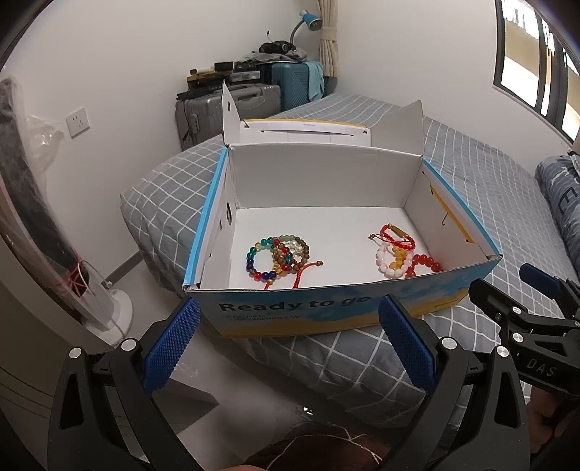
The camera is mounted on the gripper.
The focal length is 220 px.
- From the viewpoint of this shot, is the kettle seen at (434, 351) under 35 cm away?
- Can't see any kettle
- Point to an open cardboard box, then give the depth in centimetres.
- (290, 315), 18.3 cm
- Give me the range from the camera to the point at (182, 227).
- 35.5 cm
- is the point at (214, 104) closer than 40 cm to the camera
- Nope
